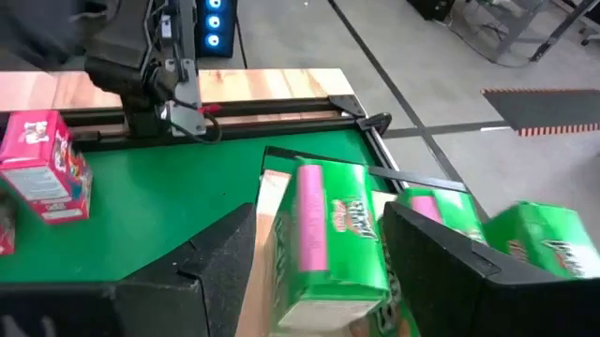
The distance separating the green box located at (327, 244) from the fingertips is 2.8 centimetres.
